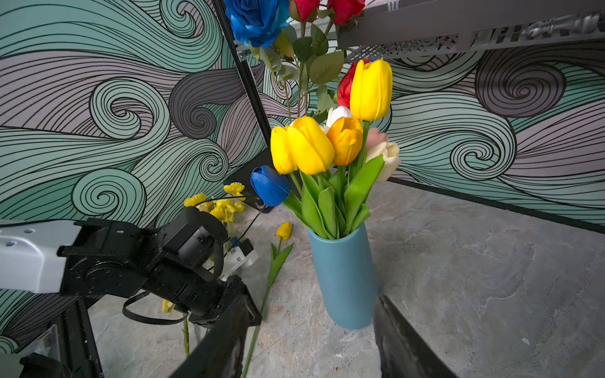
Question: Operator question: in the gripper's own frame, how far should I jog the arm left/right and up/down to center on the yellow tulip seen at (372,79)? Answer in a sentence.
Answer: The alignment correction needed for the yellow tulip seen at (372,79) in the end effector's frame is 49 millimeters right and 84 millimeters up.

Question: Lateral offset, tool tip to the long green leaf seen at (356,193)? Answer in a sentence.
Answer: The left/right gap between the gripper fingers and the long green leaf seen at (356,193) measures 46 millimeters right.

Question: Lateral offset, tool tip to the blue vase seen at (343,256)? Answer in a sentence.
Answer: The left/right gap between the gripper fingers and the blue vase measures 43 millimeters right.

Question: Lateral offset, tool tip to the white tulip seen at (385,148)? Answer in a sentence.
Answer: The left/right gap between the gripper fingers and the white tulip seen at (385,148) measures 69 millimeters right.

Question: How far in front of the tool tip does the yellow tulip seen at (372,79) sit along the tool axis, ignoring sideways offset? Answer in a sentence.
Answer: The forward distance from the fingertips along the gripper's pointing direction to the yellow tulip seen at (372,79) is 121 millimeters.

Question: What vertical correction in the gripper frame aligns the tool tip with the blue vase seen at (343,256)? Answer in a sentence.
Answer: The up/down offset of the blue vase seen at (343,256) from the tool axis, in the tool frame, is 102 millimeters down.

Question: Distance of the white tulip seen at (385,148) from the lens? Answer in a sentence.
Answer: The picture puts the white tulip seen at (385,148) at a depth of 195 millimeters.

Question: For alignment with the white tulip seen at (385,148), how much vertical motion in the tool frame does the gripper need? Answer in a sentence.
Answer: The up/down offset of the white tulip seen at (385,148) from the tool axis, in the end effector's frame, is 30 millimeters up.

